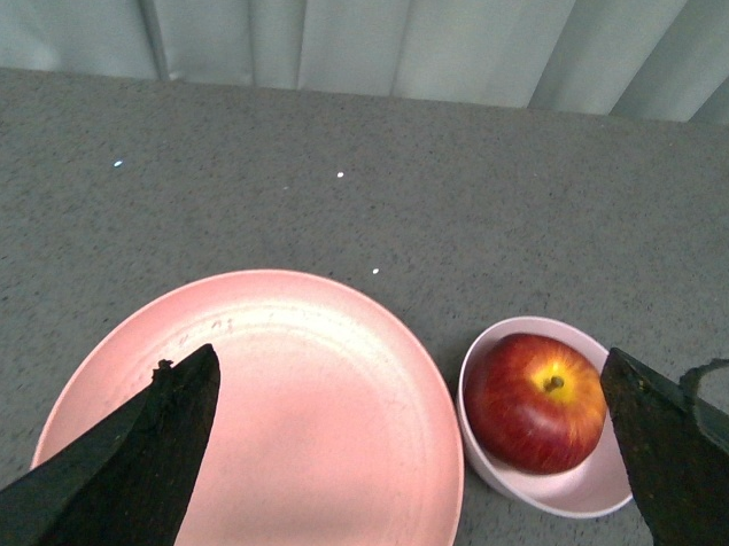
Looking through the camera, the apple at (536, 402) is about 0.24 meters away.
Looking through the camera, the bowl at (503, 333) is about 0.30 meters away.
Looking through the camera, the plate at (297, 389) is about 0.29 meters away.
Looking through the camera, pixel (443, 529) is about 0.24 meters away.
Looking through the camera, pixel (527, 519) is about 0.28 meters away.
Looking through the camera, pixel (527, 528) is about 0.27 meters away.
